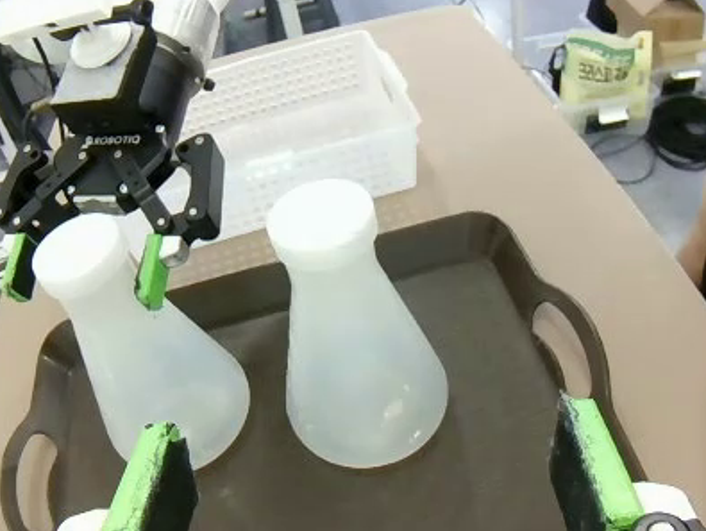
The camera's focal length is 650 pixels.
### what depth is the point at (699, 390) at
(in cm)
It's roughly 38.7 centimetres from the lens.

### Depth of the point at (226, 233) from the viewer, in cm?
Close to 57.0 centimetres.

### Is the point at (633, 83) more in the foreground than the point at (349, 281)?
No.

